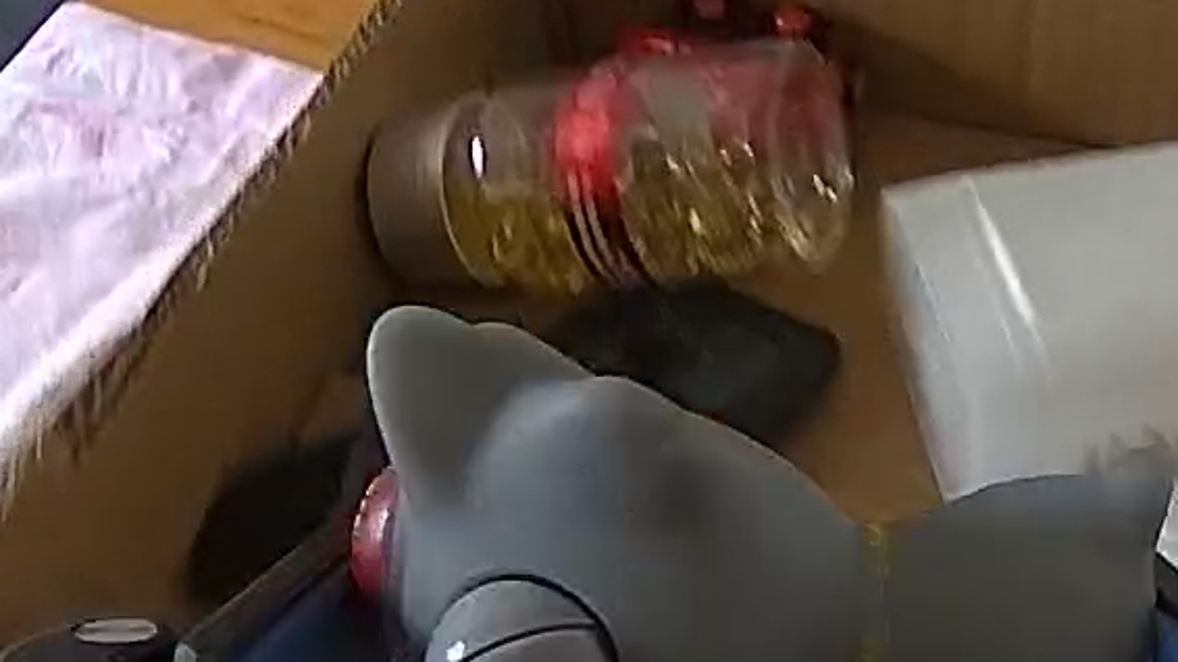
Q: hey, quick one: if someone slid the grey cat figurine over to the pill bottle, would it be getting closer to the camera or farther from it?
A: Farther.
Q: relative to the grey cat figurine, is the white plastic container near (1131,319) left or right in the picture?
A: Right.
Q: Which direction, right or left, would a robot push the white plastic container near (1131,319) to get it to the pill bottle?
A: Left.
